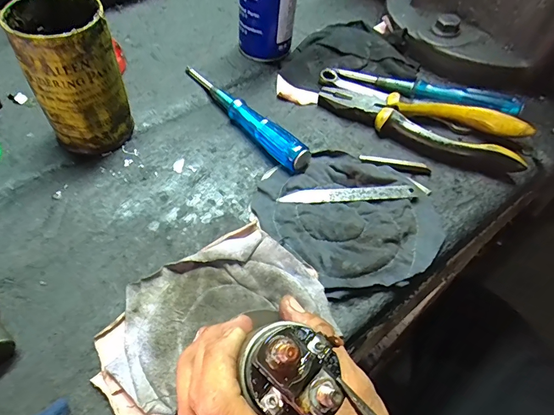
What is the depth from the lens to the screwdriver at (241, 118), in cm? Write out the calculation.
Edges: (187, 67), (306, 167)
True size across the line of sight ≈ 16.1 cm
Size in pixels = √((306 - 187)² + (167 - 67)²) = 155 px
Focal length ≈ 380 px
Distance = focal length × true size / size in pixels = 380 × 16.1 / 155 = 39.5 cm
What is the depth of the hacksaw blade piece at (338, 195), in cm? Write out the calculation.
Edges: (279, 198), (417, 192)
True size across the line of sight ≈ 12.4 cm
Size in pixels = √((417 - 279)² + (198 - 192)²) = 138 px
Distance = focal length × true size / size in pixels = 380 × 12.4 / 138 = 34.1 cm
